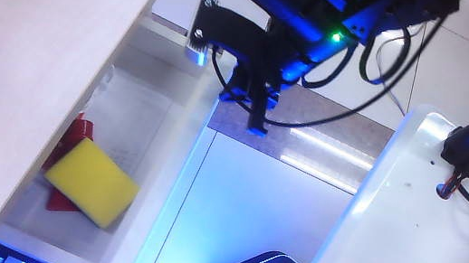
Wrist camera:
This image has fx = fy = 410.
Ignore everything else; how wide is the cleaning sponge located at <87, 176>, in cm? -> Around 6.7 centimetres across.
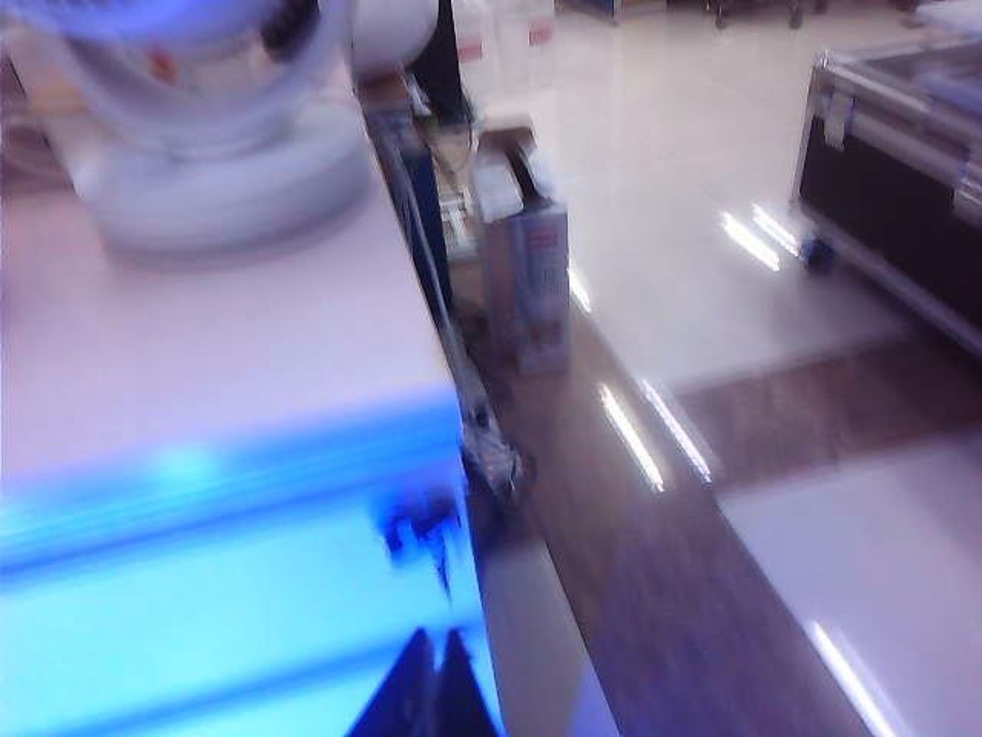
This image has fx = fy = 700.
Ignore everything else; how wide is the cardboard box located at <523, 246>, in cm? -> Around 17.9 centimetres across.
